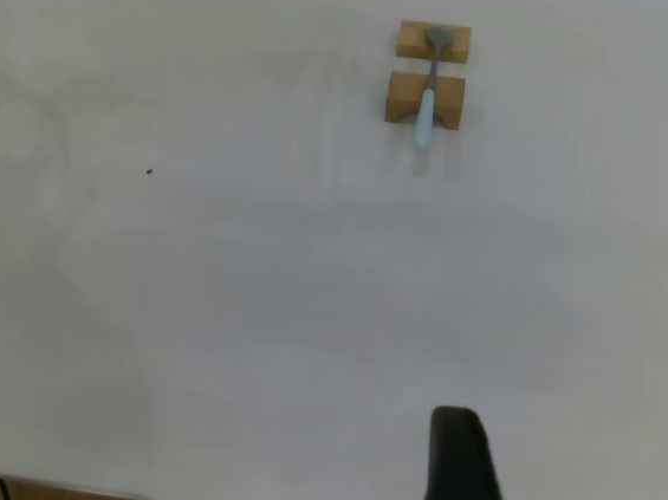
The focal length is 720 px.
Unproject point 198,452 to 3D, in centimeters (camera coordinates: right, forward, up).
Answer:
(-8.7, 45.8, -12.9)

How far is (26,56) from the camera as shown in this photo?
625 millimetres

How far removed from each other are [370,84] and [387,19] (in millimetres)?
78

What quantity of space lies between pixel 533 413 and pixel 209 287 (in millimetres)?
238

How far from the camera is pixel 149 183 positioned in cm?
56.1

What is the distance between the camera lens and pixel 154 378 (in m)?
0.482

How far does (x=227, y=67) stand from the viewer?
621mm

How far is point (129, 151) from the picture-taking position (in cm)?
57.5

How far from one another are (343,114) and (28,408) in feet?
1.066

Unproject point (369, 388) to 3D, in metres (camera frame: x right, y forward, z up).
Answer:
(0.024, 0.480, -0.093)

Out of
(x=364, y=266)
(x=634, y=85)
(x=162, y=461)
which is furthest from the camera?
(x=634, y=85)

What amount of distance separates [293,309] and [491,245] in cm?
15.5

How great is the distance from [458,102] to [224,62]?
20.4cm

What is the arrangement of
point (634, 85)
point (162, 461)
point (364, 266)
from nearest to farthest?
1. point (162, 461)
2. point (364, 266)
3. point (634, 85)

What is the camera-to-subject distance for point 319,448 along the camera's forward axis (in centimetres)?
46.0

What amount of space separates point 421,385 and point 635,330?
15.6 cm

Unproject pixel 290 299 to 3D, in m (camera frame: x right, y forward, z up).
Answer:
(-0.031, 0.512, -0.036)

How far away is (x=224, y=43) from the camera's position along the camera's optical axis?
636 mm

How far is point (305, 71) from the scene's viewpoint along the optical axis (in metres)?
0.620

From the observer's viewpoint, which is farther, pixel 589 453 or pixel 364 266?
pixel 364 266

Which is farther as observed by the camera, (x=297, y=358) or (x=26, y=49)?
(x=26, y=49)

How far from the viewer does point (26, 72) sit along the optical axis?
61.6cm

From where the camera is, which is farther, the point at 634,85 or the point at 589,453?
the point at 634,85
